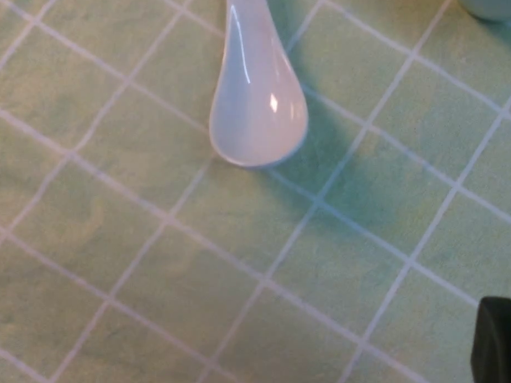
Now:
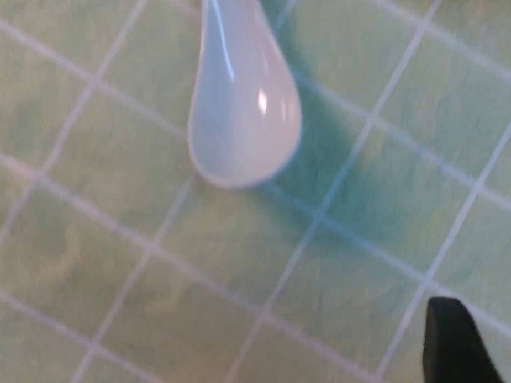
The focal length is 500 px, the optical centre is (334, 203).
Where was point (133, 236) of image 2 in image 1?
[154, 208]
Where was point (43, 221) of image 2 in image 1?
[75, 190]
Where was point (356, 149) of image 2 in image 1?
[352, 148]
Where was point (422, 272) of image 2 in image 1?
[407, 254]
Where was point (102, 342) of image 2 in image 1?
[117, 296]
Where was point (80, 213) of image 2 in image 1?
[108, 185]
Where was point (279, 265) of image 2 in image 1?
[280, 241]
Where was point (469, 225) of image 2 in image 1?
[448, 217]
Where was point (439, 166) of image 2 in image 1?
[425, 165]
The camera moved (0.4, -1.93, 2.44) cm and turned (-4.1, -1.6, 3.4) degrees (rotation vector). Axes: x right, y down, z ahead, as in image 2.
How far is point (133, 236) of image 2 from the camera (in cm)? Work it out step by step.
Match in image 1: (154, 208)
Lens distortion: small
Corrected for the turn = (154, 208) rotated by (4.1, 1.6, -3.4) degrees = (169, 183)
Disparity in y = 183 − 236 = -53 px
Pixels from centre = 183 − 203 = -20 px
Depth = (focal length × move down − pixels from centre × move ahead) ÷ disparity = (500 × (-1.93) − (-20) × 2.44) ÷ (-53) = (-965 − (-48.8)) ÷ (-53) = -916.2 ÷ (-53) = 17.3 cm
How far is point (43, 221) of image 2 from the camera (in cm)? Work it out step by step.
Match in image 1: (75, 190)
Lens distortion: small
Corrected for the turn = (75, 190) rotated by (4.1, 1.6, -3.4) degrees = (90, 169)
Disparity in y = 169 − 221 = -52 px
Pixels from centre = 169 − 203 = -34 px
Depth = (focal length × move down − pixels from centre × move ahead) ÷ disparity = (500 × (-1.93) − (-34) × 2.44) ÷ (-52) = (-965 − (-82.96)) ÷ (-52) = -882.04 ÷ (-52) = 17.0 cm
